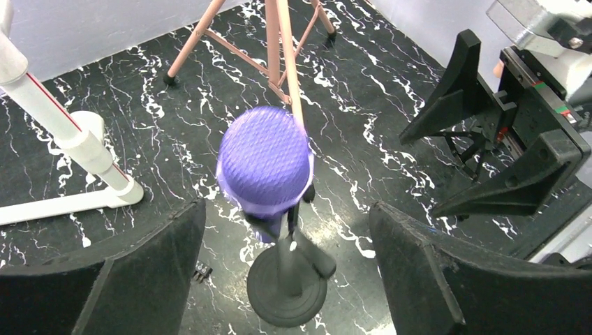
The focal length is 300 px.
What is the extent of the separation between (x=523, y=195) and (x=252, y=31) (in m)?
0.590

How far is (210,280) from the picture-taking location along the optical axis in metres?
0.418

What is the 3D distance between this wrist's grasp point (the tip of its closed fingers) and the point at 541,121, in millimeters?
195

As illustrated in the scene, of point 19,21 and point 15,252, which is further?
point 19,21

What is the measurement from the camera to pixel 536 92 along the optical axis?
20.7 centimetres

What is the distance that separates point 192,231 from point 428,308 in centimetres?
9.7

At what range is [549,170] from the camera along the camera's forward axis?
0.193 m

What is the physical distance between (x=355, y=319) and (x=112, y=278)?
1.285 feet

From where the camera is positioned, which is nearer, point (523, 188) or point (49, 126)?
point (523, 188)

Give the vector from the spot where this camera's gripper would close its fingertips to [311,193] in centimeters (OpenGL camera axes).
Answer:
(3.5, -1.8, -31.9)

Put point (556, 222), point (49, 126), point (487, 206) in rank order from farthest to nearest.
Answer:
point (556, 222) > point (49, 126) > point (487, 206)

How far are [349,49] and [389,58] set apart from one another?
8.5 cm

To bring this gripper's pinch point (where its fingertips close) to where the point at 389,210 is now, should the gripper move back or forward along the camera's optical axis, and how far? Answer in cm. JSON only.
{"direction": "back", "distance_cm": 2.2}

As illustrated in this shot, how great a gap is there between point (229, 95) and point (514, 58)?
1.468ft

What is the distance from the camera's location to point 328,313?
1.322 feet

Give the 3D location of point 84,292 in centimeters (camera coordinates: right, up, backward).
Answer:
(-4.4, -2.6, -6.4)

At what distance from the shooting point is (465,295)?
7.0cm

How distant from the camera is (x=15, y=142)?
0.509 metres

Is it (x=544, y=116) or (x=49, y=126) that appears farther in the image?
(x=49, y=126)

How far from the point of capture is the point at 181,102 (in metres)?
0.558

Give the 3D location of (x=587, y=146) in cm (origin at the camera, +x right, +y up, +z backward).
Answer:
(17.8, 1.5, -17.9)

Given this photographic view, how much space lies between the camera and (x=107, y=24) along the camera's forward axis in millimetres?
567

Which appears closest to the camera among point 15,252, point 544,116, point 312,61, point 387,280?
point 387,280

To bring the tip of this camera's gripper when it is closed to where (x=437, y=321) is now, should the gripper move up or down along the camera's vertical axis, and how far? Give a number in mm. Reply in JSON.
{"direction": "down", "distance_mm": 24}

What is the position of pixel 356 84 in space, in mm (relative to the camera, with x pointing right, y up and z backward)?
(129, 167, -589)

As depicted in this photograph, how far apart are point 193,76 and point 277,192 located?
0.524 m

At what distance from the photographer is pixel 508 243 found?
1.490 feet
